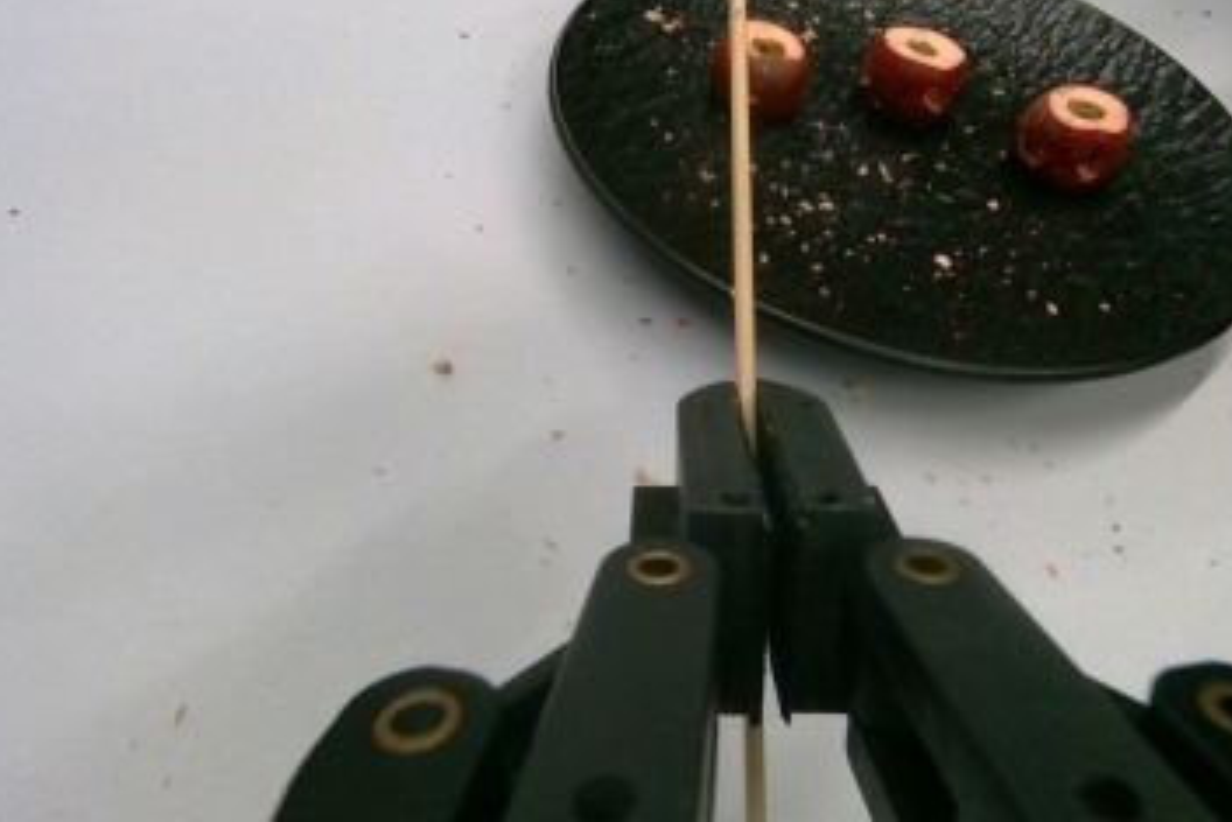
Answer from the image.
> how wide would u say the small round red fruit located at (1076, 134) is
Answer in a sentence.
To grasp the small round red fruit located at (1076, 134), the gripper must open about 2.9 cm.
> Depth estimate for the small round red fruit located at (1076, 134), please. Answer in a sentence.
Relative to the camera, the small round red fruit located at (1076, 134) sits at a depth of 20.9 cm.
